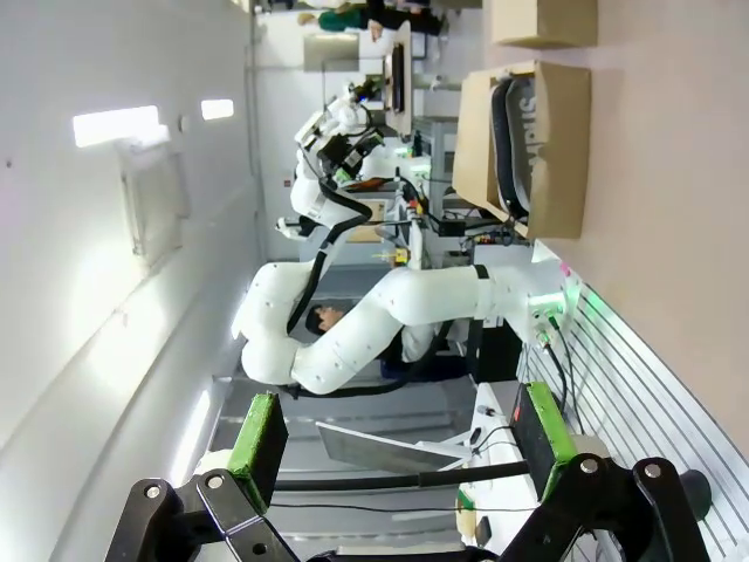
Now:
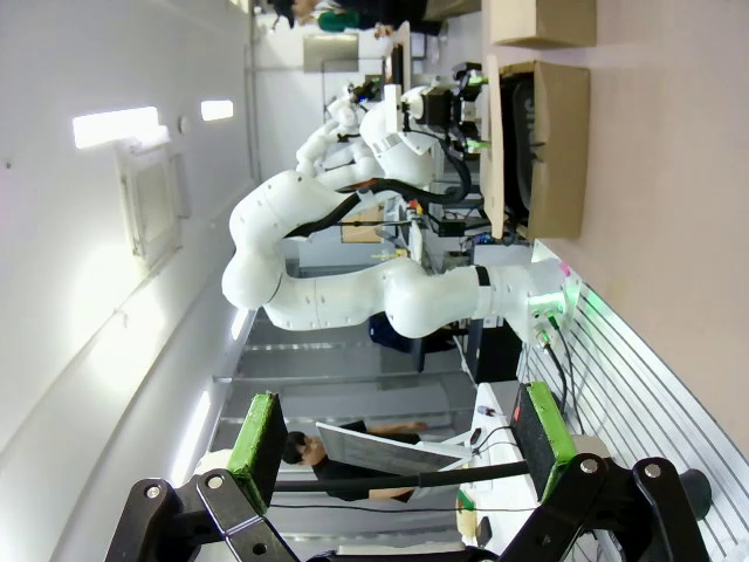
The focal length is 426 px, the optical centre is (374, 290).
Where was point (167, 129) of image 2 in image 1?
[168, 128]
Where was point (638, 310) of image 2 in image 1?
[638, 311]
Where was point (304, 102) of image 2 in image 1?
[305, 101]
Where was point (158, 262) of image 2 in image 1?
[158, 262]
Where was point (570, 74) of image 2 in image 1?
[571, 74]
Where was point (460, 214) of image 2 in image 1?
[460, 214]
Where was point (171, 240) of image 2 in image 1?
[171, 239]
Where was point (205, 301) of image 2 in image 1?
[204, 301]
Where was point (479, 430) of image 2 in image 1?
[479, 429]
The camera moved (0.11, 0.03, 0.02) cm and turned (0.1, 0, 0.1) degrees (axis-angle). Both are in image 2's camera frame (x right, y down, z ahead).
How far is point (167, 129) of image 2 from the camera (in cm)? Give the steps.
Match in image 1: (168, 128)
Lens distortion: too large to triangulate
Estimated depth ≈ 292.1 cm
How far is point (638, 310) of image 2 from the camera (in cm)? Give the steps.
Match in image 1: (638, 311)
Lens distortion: too large to triangulate
Estimated depth ≈ 42.6 cm
